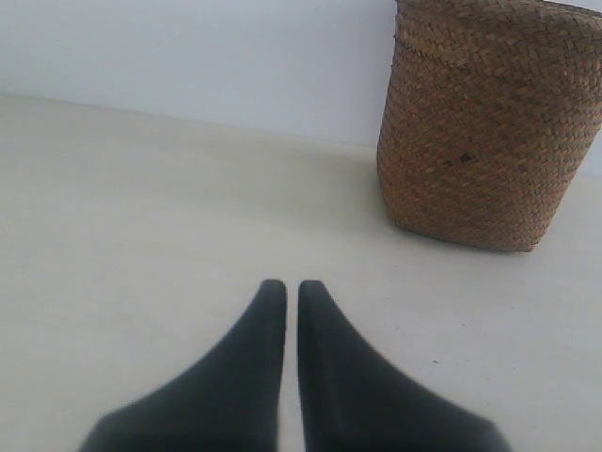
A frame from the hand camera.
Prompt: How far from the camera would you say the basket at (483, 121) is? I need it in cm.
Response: 42.1 cm.

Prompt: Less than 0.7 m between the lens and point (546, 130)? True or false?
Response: True.

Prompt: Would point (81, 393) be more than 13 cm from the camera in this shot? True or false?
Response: True.

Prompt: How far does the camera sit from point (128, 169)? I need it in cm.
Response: Estimated at 54.3 cm.

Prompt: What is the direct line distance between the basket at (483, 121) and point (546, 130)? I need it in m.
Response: ~0.053 m

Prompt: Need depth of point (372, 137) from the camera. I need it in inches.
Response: Somewhere near 27.2 in.

